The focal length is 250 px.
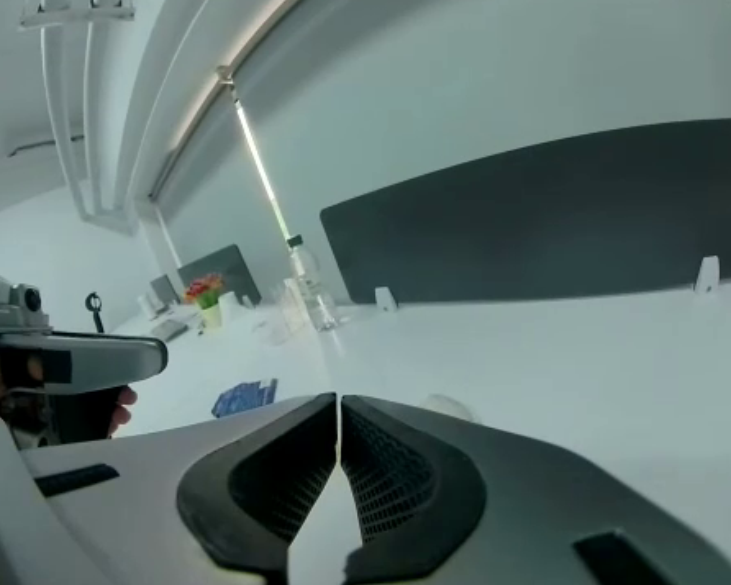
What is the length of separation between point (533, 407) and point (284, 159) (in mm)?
1021

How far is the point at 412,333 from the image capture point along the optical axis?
44.3 centimetres

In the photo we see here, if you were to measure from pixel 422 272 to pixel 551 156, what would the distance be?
0.934 ft

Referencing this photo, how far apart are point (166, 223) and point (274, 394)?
2.334m

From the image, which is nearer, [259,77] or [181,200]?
[259,77]

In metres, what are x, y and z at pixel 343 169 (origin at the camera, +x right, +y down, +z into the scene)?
(-0.068, -0.405, 0.759)

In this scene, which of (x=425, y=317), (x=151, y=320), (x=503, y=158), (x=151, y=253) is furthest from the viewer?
(x=151, y=253)

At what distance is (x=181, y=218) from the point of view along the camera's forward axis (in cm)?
157.6

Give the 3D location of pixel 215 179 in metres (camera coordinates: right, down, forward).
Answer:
(-0.817, -0.620, 1.137)

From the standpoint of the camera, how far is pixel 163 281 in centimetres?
147.3

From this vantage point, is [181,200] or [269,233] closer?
[269,233]

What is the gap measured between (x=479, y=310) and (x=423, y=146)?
0.459 m

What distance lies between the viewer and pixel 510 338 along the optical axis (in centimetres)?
34.5

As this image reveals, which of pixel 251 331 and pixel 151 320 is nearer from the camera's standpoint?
pixel 251 331

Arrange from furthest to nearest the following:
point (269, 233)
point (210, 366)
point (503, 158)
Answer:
1. point (269, 233)
2. point (210, 366)
3. point (503, 158)

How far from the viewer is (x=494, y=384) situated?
287mm

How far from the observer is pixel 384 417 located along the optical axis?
89mm

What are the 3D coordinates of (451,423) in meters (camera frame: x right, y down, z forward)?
(0.030, 0.046, 0.080)

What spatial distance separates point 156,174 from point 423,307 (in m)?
2.200

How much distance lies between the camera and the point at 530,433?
21.3 centimetres

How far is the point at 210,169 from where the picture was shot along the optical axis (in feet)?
3.680

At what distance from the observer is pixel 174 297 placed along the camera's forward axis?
1471mm

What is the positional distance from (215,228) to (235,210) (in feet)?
1.024
